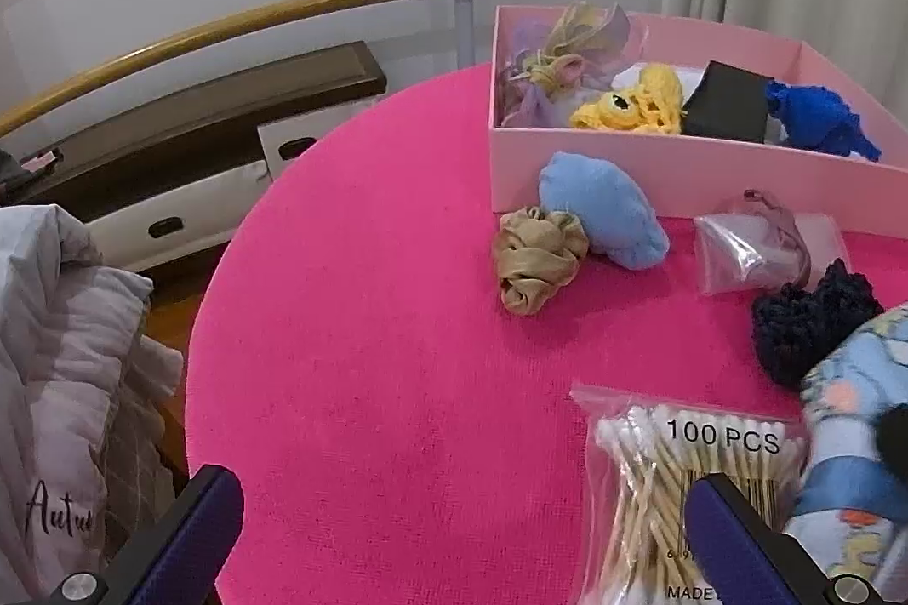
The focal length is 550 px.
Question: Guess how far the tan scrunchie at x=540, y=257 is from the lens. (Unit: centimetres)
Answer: 20 centimetres.

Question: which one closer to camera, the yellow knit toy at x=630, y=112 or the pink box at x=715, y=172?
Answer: The pink box.

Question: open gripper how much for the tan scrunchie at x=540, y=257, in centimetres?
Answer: 3 centimetres.

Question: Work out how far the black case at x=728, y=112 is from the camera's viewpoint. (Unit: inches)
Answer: 11 inches.

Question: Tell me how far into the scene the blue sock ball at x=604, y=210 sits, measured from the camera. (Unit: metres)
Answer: 0.20 metres.

